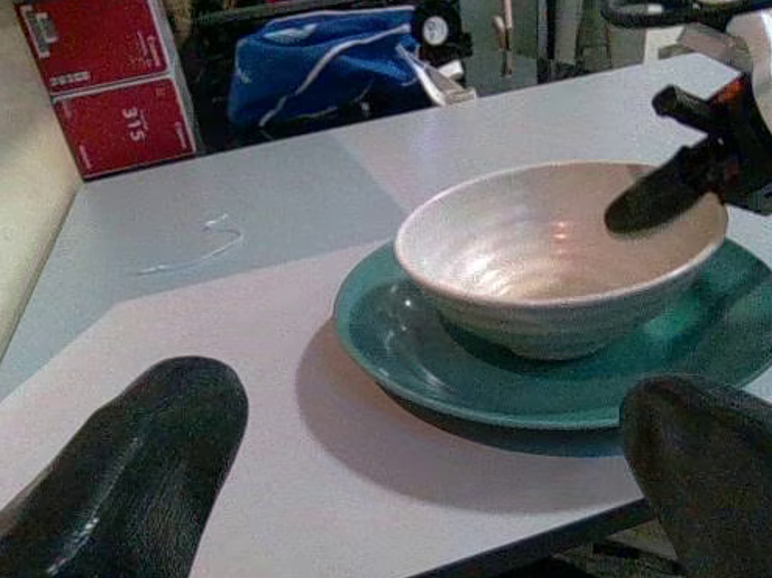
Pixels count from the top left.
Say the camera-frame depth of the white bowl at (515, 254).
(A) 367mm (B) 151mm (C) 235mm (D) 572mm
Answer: (A) 367mm
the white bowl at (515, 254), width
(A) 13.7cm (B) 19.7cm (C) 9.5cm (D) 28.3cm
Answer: (A) 13.7cm
